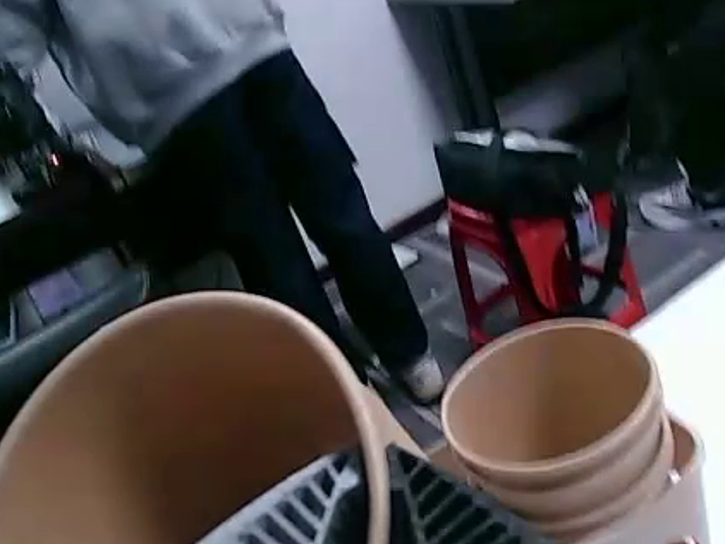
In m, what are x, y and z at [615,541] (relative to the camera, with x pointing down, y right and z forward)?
(0.096, 0.090, 0.266)

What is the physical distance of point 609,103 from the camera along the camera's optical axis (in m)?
2.654

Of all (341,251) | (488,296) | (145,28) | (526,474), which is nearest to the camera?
(526,474)

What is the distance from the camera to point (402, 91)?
240.0 centimetres

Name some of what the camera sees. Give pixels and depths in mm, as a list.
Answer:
- tan paper cup [143, 469]: 175 mm
- red stool [536, 270]: 1570 mm

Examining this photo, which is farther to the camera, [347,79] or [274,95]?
[347,79]

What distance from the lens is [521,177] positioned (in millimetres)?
1479

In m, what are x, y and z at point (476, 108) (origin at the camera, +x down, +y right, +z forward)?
(-0.496, 0.349, 2.376)

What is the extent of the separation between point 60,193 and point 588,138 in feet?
6.523

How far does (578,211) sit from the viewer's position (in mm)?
1533

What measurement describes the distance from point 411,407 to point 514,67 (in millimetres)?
1152

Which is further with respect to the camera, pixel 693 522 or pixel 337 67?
pixel 337 67

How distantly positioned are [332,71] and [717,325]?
188.6cm

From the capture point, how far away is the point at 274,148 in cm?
143.9

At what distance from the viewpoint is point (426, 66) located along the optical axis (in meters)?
2.408

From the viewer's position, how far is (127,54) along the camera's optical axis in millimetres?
1242

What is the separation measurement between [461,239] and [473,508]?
5.384 ft

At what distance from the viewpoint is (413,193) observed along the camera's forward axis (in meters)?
2.514
